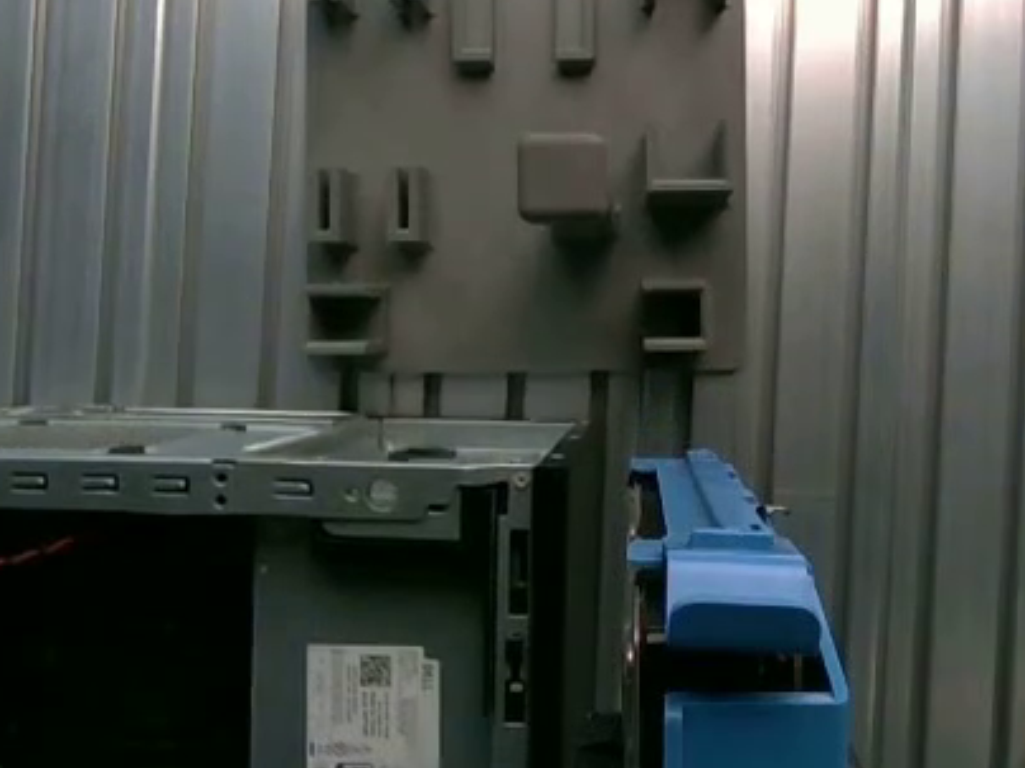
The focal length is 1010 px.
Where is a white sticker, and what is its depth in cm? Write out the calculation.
Pixel: (374, 695)
Edges: (308, 747), (437, 747)
Size in the image = 437 - 308 = 129 px
Physical size ~ 4.2 cm
Depth = focal length * physical size / size in the image = 1010 * 4.2 / 129 = 32.9 cm
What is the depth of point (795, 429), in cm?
47.8
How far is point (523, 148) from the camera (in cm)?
33.4
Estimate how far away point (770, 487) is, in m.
0.48
